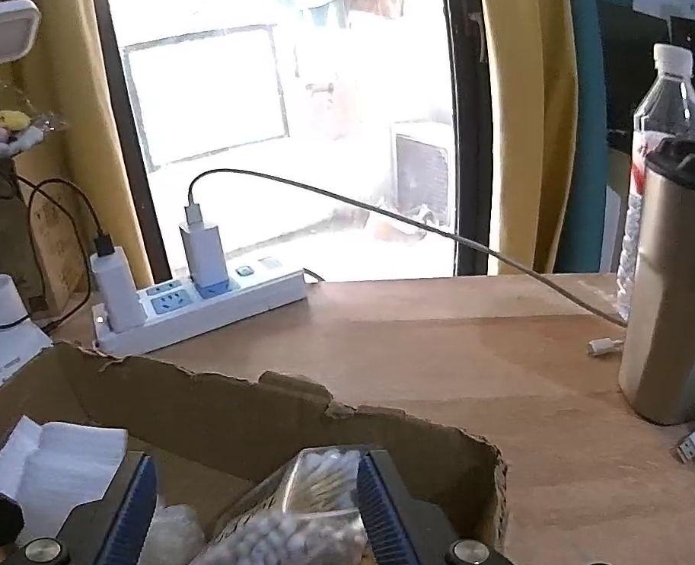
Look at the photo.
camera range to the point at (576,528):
20 centimetres
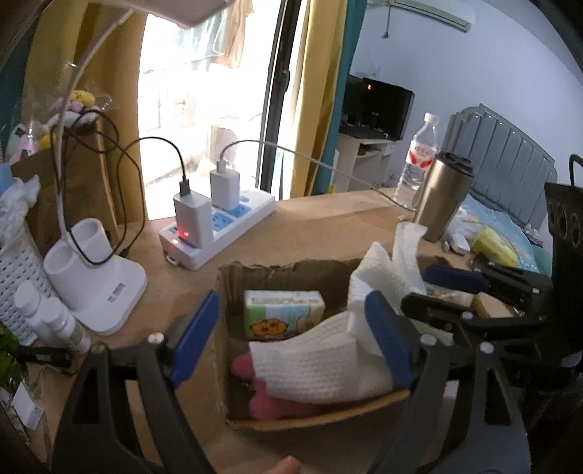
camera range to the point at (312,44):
63 centimetres
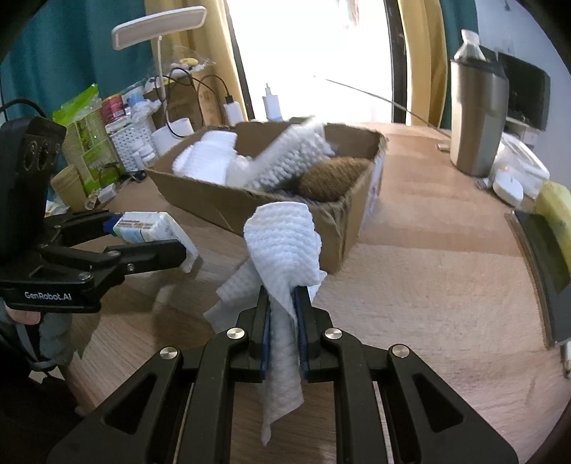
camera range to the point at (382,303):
14 centimetres
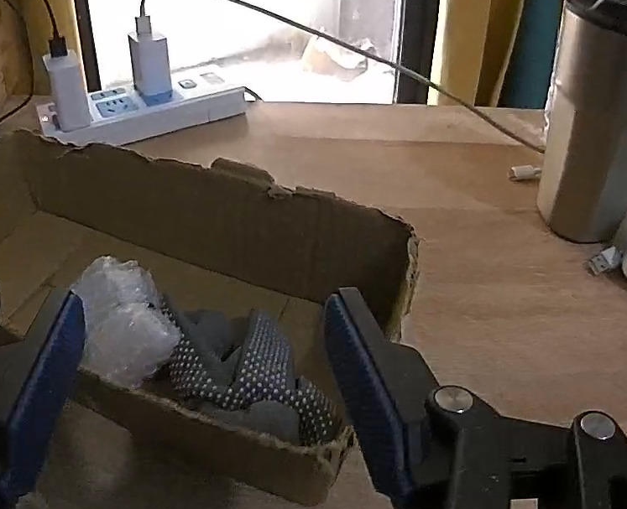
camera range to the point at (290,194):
26 centimetres
